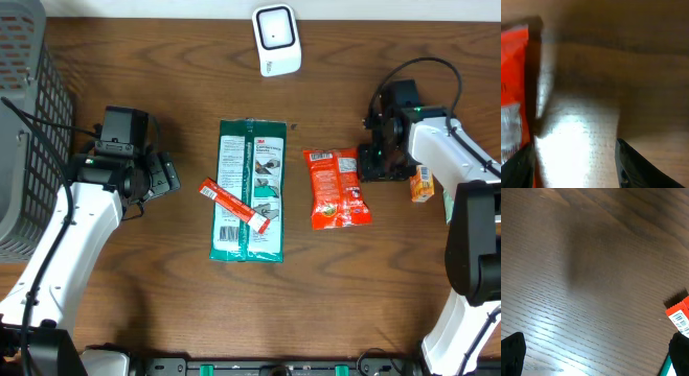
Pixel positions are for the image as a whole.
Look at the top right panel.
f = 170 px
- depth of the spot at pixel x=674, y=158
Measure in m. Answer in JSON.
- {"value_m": 0.112}
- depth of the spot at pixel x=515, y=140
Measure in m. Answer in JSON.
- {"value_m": 0.073}
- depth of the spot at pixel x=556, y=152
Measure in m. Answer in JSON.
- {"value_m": 0.106}
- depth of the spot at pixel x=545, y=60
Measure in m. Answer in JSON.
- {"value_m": 0.084}
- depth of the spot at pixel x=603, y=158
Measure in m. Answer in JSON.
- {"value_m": 0.109}
